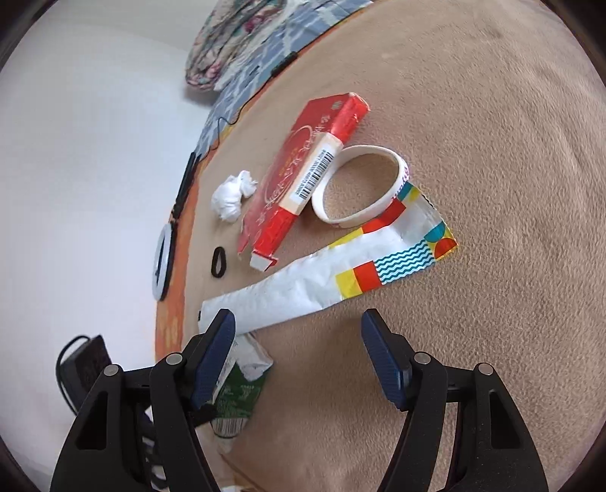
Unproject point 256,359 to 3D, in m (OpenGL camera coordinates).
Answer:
(-0.033, -0.085, -0.168)

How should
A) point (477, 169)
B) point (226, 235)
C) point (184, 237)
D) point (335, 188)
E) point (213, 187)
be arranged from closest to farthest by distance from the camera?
1. point (477, 169)
2. point (335, 188)
3. point (226, 235)
4. point (213, 187)
5. point (184, 237)

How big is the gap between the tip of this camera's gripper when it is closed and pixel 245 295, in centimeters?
4.6

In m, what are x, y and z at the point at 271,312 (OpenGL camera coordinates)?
(-0.017, -0.037, -0.141)

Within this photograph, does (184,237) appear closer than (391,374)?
No

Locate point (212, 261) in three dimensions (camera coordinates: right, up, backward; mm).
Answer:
(-114, -13, -295)

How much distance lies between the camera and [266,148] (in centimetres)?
26.4

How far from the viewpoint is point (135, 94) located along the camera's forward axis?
807 millimetres

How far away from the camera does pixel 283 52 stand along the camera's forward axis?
0.46 meters

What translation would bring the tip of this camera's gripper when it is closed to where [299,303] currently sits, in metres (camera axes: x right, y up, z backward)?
(0.000, 0.007, -0.003)

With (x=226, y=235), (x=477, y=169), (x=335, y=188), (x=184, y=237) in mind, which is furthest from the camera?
(x=184, y=237)

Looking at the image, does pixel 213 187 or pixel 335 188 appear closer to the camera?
pixel 335 188

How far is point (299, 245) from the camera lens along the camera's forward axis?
0.18 metres

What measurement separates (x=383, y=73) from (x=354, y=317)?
0.651 ft

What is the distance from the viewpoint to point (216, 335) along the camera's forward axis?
9.2 centimetres

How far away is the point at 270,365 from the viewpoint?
0.557 feet

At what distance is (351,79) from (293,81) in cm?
11.9

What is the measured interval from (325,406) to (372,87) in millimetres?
247

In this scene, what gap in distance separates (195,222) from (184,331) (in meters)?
0.21

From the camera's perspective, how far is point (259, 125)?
0.984 feet

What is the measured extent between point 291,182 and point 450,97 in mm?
128

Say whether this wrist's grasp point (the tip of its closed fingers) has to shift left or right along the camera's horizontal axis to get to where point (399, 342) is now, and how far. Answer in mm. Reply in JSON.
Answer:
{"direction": "right", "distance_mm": 40}

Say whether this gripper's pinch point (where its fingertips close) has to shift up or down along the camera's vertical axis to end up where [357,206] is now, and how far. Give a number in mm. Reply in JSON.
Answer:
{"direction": "up", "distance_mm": 66}

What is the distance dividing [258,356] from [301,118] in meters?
0.21

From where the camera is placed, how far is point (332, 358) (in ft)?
0.44

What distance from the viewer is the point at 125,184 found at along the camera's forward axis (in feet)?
2.47

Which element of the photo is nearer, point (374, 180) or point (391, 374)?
point (391, 374)
